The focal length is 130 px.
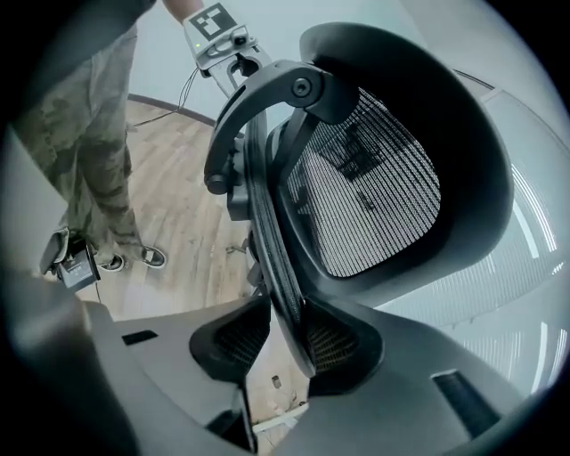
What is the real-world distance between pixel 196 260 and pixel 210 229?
253 millimetres

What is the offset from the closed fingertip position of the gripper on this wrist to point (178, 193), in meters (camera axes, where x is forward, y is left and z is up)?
(0.749, 0.820, 0.309)

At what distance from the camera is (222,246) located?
935mm

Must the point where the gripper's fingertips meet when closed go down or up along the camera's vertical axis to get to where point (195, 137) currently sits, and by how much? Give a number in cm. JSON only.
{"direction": "up", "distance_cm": 102.5}

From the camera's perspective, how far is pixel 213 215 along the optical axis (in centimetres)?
98.0

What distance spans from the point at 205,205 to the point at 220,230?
9.41 inches

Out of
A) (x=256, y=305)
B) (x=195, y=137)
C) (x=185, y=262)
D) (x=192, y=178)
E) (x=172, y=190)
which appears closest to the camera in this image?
(x=256, y=305)

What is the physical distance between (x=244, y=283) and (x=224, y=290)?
0.151m

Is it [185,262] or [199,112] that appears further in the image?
[199,112]

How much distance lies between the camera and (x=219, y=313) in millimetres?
62

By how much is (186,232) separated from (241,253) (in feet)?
1.422

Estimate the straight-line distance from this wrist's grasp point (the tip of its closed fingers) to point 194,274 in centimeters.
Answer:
89.7

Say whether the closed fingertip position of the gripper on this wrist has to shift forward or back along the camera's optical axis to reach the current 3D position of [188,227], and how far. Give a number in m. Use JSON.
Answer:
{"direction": "forward", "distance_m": 0.717}

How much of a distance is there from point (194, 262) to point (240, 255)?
33.2 cm

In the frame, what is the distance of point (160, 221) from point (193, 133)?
1.112 meters

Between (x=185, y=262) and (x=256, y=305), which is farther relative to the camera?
(x=185, y=262)

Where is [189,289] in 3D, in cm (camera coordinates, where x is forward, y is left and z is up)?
(68.2, 60.0, -38.9)

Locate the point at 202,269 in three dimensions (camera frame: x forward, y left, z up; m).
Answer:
(0.786, 0.554, -0.281)

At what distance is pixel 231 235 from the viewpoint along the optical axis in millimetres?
1015

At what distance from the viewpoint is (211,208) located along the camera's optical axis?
993 millimetres

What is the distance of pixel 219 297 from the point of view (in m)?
0.777

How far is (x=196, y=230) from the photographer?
855mm

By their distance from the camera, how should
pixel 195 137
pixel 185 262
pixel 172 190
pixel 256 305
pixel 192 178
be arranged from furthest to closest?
pixel 195 137 → pixel 192 178 → pixel 172 190 → pixel 185 262 → pixel 256 305

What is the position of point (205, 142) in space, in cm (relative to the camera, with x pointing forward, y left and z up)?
(119.8, 88.4, 91.8)

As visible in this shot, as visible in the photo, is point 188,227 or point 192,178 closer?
point 188,227

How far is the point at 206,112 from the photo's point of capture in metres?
1.230

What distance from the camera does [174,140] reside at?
3.155ft
